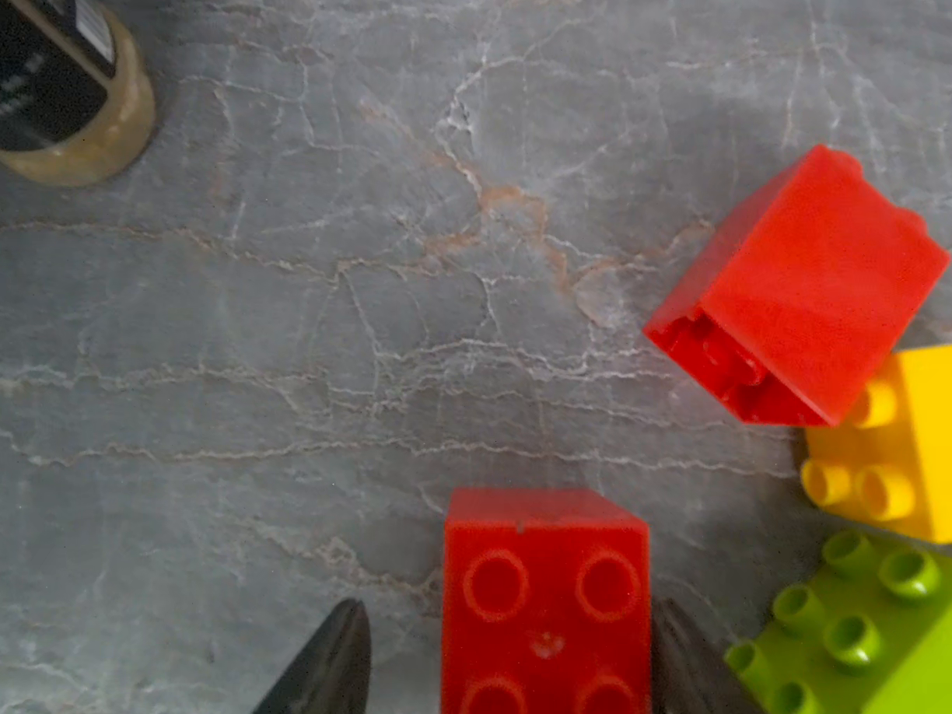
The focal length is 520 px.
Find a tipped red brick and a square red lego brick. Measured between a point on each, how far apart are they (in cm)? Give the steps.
Tipped red brick: pixel (808, 285), depth ≈ 9.4 cm
Square red lego brick: pixel (545, 624), depth ≈ 7.6 cm
Difference across the image ≈ 6.8 cm
Depth difference = 9.4 - 7.6 = 1.8 cm
Distance = sqrt(difference across the image^2 + depth difference^2) = sqrt(6.8^2 + 1.8^2) = 7.0 cm
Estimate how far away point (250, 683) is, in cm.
11.0
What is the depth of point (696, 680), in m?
0.072
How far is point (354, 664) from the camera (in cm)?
8.9
